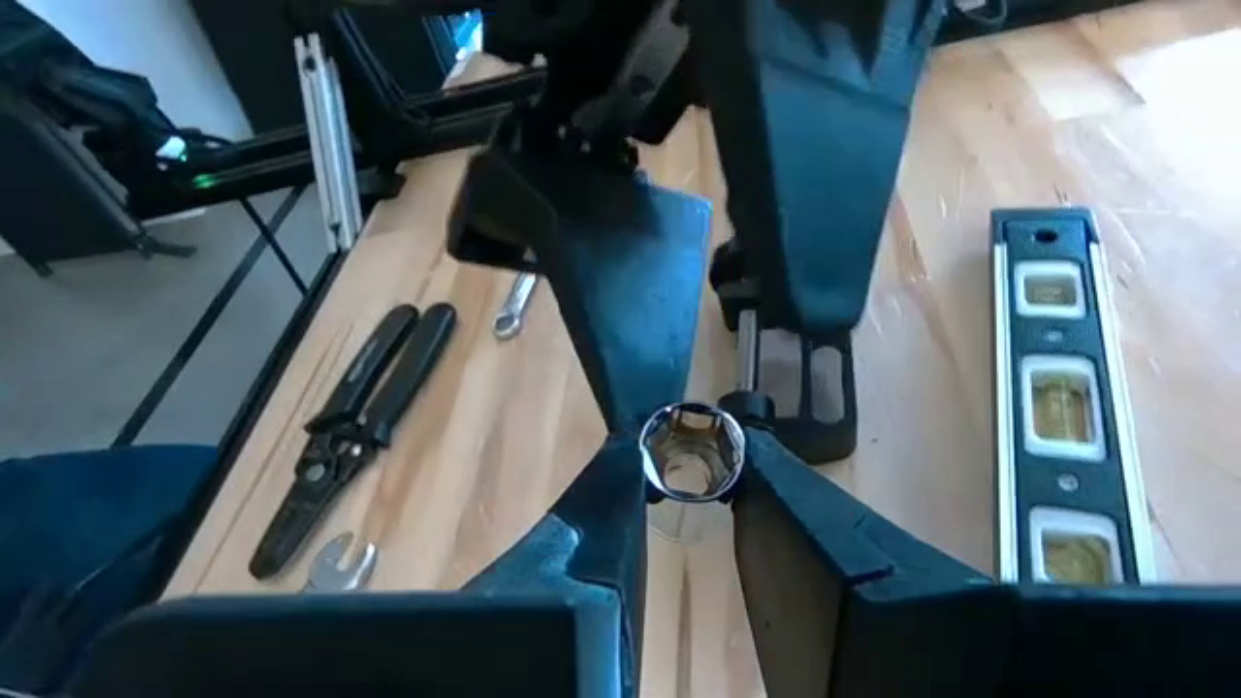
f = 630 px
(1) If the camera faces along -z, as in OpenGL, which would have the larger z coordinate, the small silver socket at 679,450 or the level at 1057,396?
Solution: the small silver socket
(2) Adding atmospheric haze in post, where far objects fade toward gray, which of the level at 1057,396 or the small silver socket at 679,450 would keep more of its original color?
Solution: the small silver socket
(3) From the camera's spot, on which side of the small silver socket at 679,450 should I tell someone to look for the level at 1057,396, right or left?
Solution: right
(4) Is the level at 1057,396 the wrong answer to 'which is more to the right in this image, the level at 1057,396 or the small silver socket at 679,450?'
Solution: no
